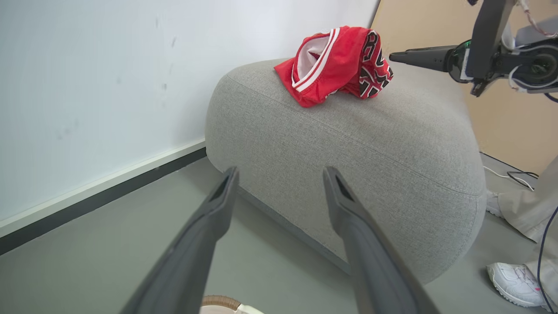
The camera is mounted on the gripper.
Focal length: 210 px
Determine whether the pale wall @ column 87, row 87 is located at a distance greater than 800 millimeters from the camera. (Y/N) N.
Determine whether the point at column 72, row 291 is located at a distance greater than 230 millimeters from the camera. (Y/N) Y.
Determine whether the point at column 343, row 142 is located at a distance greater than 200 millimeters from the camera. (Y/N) Y.
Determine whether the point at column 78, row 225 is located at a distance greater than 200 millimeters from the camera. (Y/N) Y.
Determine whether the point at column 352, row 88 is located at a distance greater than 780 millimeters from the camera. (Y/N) N.
